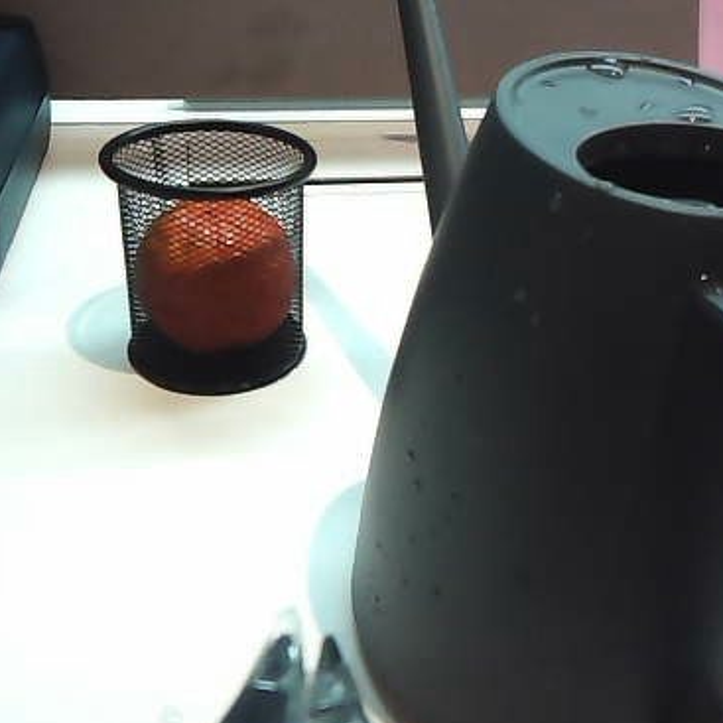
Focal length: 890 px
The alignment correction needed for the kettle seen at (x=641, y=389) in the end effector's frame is 61 millimeters right and 24 millimeters down.
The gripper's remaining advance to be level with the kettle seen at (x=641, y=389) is 90 millimeters.
